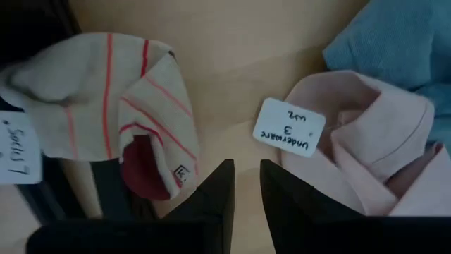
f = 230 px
<question>Width of the white tag please.</question>
<answer>Approx. 0.050 meters</answer>
<question>Let me know the depth of the white tag.</question>
<answer>Approx. 0.177 meters</answer>
<question>How far is the pale pink garment at (373, 141) from the white tag at (289, 127)?</question>
<answer>Approx. 0.057 meters</answer>
